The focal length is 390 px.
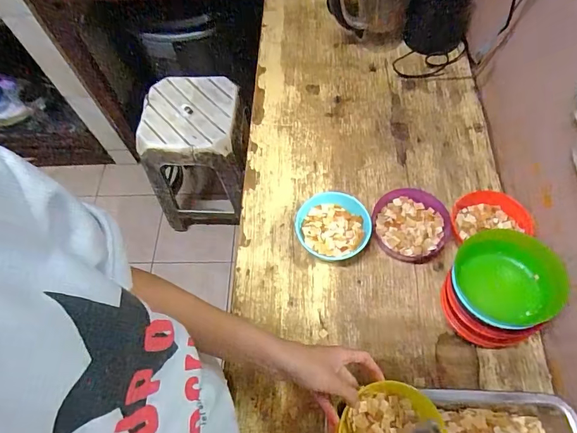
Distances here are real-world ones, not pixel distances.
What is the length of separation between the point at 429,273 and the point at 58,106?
139.8 centimetres

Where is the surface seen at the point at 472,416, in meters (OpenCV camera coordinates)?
(0.227, 0.246, 0.481)

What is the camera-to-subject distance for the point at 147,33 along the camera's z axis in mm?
1208

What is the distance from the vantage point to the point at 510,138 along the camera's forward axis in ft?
2.238

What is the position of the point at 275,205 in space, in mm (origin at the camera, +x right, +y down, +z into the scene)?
(-23, -19, 678)

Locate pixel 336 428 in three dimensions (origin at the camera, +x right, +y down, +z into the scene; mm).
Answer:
(52, 230, 422)

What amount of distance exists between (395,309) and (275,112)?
44.3cm

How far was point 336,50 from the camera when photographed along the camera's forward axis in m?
0.859

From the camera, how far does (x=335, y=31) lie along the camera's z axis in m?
0.889

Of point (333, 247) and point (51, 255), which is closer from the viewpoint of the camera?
point (51, 255)

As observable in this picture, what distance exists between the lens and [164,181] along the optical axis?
124.9cm

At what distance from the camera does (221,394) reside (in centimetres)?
46.4

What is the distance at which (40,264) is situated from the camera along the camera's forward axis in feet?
0.766

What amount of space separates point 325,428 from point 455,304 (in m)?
0.228

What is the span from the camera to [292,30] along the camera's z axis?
2.952 feet

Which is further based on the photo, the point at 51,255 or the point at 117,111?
the point at 117,111

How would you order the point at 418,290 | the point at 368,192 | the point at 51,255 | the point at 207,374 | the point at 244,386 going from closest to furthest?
the point at 51,255
the point at 207,374
the point at 244,386
the point at 418,290
the point at 368,192

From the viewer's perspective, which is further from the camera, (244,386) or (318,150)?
(318,150)

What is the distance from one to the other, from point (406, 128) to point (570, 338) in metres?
0.432

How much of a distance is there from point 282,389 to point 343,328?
12.1 cm

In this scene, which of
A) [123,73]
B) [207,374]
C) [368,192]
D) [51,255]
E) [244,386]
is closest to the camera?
[51,255]

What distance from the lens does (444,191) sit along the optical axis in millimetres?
685

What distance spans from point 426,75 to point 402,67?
55 mm
